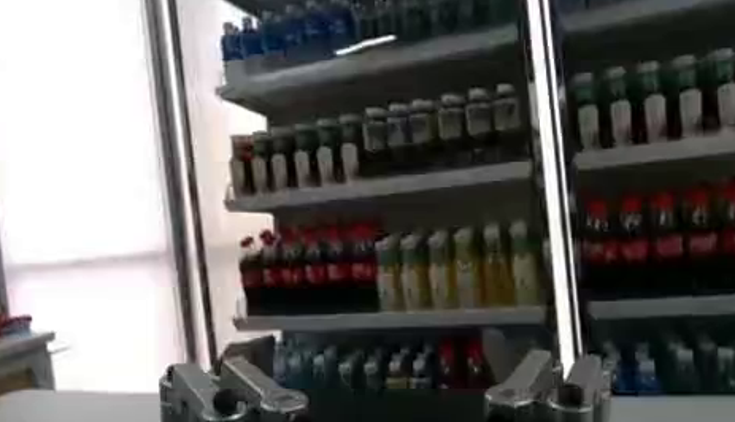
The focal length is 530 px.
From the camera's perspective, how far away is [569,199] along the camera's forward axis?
1168 millimetres

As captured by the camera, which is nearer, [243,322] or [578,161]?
[578,161]

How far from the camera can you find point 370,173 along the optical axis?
1494 mm

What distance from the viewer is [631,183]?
4.805ft

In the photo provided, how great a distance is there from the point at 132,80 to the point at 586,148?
204.4 cm

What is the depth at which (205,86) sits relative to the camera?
2.282 m

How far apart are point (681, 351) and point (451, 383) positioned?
0.548 metres

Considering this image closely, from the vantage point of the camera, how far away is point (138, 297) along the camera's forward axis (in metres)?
2.493

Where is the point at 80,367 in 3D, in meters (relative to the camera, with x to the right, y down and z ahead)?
(-1.473, 0.800, 2.647)

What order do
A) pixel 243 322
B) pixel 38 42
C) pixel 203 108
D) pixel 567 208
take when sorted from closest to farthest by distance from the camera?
pixel 567 208 → pixel 243 322 → pixel 203 108 → pixel 38 42

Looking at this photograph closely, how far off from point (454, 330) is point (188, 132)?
3.159 feet

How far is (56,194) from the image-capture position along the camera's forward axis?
265.3cm

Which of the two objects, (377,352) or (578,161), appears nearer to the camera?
(578,161)

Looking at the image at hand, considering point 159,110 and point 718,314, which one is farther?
point 159,110

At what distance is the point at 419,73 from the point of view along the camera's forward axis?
59.36 inches

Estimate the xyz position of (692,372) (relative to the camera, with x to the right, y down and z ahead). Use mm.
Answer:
(737, 364, 1166)

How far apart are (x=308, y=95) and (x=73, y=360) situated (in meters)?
2.007

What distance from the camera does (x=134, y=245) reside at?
8.170 feet

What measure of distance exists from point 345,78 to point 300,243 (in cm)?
48.9

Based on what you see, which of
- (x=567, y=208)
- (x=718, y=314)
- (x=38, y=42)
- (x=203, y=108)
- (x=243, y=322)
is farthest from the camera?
(x=38, y=42)

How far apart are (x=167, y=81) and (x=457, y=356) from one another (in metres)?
1.779

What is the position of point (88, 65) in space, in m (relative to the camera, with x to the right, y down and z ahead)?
(-1.342, -0.695, 2.542)

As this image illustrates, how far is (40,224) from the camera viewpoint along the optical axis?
269.8 centimetres
